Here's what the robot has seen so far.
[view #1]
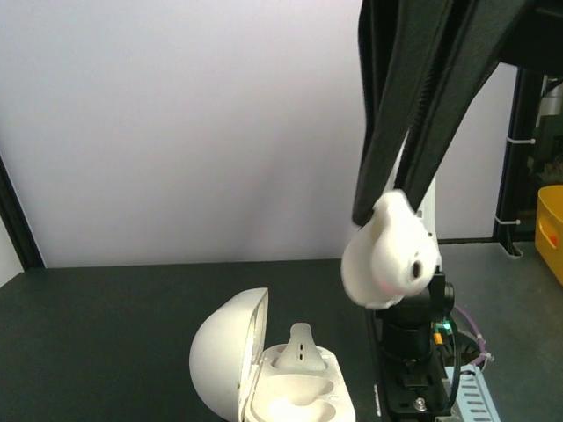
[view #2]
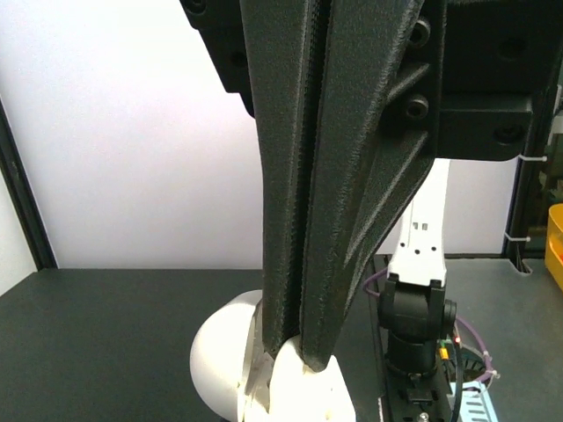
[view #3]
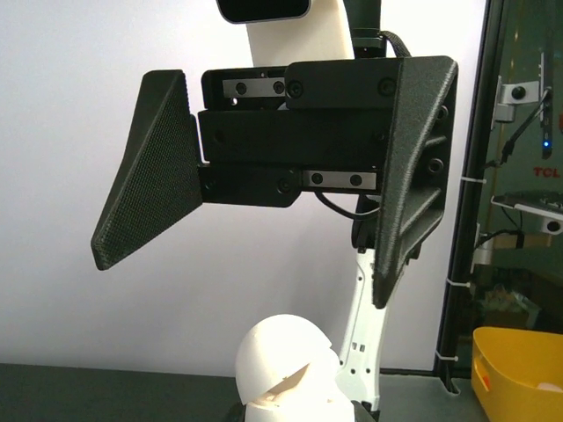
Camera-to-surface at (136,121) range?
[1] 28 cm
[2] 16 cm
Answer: 2
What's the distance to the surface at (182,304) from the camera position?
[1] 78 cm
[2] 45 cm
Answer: 1
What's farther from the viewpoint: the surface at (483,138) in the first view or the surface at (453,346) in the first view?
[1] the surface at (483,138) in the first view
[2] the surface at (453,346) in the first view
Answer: 1
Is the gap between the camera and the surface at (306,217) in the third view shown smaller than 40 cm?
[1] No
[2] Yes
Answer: 1
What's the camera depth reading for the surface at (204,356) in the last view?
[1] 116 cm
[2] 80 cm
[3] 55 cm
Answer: 2
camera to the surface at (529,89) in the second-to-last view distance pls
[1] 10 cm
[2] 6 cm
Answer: 1
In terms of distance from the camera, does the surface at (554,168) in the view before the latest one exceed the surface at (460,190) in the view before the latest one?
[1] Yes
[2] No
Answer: 1
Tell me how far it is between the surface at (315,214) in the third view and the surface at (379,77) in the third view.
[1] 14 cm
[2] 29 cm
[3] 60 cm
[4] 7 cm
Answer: 3
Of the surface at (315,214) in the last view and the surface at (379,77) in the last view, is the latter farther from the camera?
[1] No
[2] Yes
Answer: 1
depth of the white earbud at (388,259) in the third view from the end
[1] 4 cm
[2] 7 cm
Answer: 2
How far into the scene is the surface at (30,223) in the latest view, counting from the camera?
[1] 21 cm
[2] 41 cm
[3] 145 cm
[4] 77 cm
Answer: 4
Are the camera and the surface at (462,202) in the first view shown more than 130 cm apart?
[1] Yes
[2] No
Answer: 2
